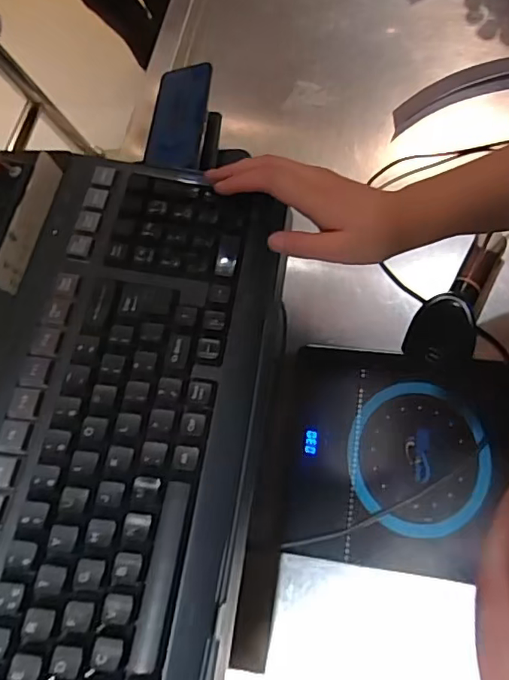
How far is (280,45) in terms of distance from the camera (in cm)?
73.2

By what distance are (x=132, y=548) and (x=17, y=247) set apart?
0.645 feet

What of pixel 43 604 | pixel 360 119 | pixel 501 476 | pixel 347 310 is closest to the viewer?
pixel 43 604

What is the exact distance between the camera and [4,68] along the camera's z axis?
4.693 feet

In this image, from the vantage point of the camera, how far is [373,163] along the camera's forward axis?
0.700 meters

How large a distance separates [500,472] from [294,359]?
0.231 metres

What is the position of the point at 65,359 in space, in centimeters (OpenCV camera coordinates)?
(-11.7, 0.7, 37.3)

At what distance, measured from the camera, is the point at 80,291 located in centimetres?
38.4

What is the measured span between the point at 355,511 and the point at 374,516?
0.018m

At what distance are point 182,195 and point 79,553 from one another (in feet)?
0.756

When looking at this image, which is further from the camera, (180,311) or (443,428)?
(443,428)

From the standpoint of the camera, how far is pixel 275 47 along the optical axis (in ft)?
2.399

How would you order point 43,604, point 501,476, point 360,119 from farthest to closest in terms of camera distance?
1. point 360,119
2. point 501,476
3. point 43,604

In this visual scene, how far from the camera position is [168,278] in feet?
1.293

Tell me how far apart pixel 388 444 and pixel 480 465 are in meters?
0.090

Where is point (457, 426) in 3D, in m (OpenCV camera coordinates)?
(0.206, 0.083, 0.559)

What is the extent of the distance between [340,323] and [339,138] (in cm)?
27.5

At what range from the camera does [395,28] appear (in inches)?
27.66

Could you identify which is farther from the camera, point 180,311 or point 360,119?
point 360,119

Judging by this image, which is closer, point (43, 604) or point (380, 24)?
point (43, 604)

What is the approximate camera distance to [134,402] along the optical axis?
0.368 m

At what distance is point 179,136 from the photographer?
2.093 feet

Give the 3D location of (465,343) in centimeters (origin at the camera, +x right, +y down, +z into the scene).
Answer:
(23.1, 0.2, 58.1)
